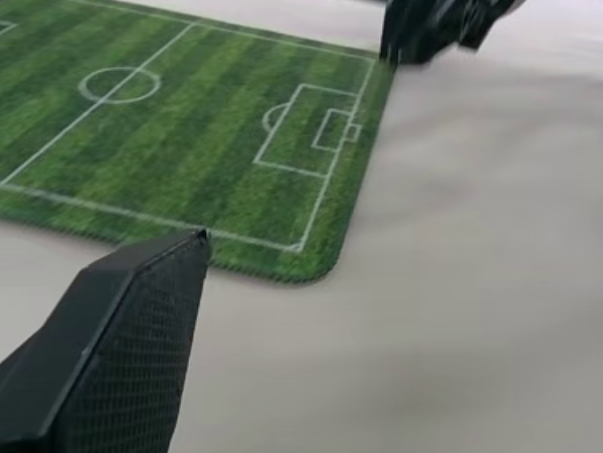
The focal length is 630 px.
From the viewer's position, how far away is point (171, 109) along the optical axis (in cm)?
26.7

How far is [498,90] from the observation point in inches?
12.75

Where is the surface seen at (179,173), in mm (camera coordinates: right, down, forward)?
(-42, -19, 230)

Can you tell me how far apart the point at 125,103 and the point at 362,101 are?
0.103 m

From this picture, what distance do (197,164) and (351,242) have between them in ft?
0.216

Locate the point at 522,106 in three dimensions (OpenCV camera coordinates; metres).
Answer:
(0.114, -0.062, 0.313)

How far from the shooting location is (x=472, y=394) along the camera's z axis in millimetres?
161

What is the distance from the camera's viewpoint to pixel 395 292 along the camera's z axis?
0.192 metres

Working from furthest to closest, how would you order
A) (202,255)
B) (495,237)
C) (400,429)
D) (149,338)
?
1. (495,237)
2. (400,429)
3. (202,255)
4. (149,338)

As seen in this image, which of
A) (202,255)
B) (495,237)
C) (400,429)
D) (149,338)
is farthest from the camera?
(495,237)

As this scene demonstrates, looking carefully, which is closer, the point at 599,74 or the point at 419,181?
the point at 419,181

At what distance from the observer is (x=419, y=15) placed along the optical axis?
258mm

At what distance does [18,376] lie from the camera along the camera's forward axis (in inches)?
2.57

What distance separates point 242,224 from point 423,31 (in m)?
0.117

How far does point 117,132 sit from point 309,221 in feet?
0.286

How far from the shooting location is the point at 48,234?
0.201 meters

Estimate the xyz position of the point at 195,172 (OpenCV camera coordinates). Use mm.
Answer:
(-37, -20, 232)

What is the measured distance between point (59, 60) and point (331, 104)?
0.403 feet

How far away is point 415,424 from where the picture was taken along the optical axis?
0.152 m

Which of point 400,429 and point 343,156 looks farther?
point 343,156

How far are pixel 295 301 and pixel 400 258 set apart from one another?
41mm

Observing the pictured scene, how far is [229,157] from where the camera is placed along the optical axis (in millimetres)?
242

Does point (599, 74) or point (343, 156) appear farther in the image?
point (599, 74)
